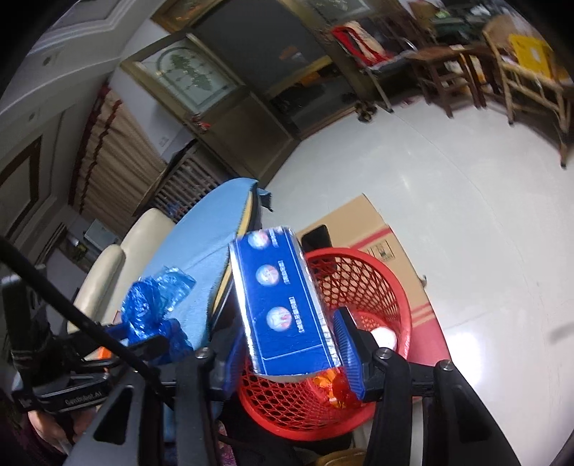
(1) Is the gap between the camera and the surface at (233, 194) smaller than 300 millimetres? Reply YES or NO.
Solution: NO
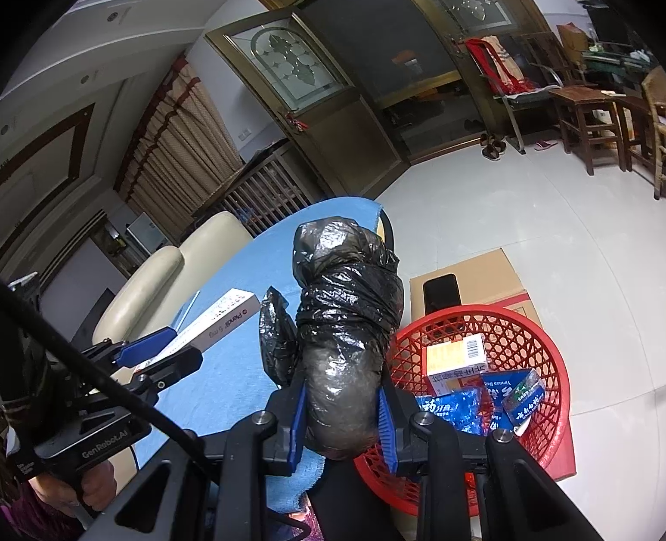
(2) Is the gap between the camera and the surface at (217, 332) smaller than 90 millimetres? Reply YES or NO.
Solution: NO
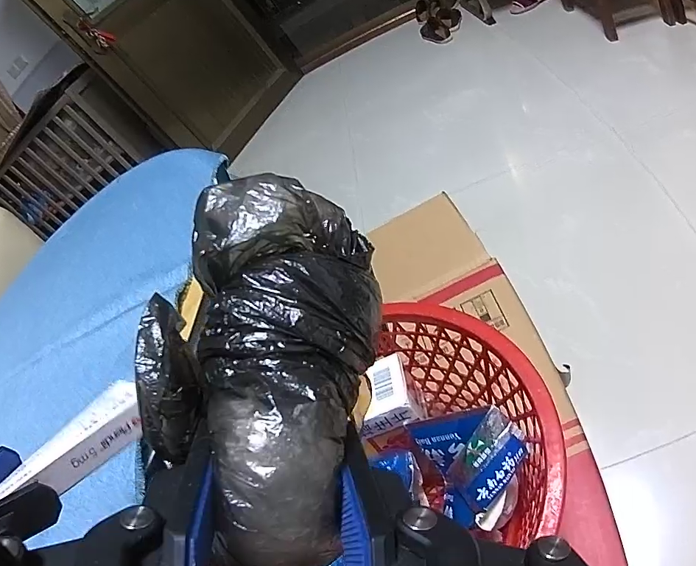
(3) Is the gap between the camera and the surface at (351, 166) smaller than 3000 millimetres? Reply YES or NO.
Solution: YES
